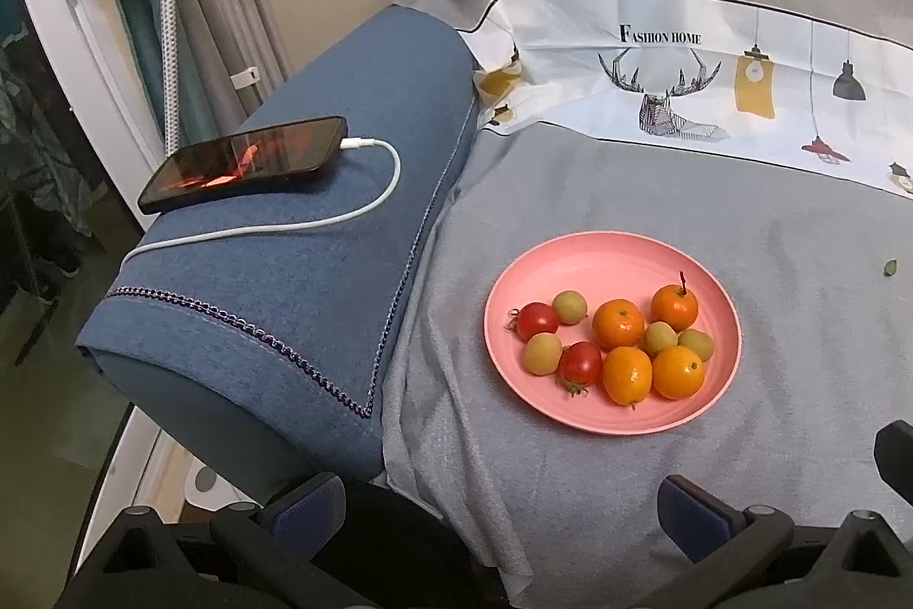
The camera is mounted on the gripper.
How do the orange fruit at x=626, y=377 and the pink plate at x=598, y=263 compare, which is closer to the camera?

orange fruit

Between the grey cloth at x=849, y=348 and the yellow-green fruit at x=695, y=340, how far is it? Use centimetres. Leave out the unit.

16

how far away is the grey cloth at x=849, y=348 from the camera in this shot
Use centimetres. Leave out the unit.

34

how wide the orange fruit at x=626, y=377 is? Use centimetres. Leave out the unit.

3

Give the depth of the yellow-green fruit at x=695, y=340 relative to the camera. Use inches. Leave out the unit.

13

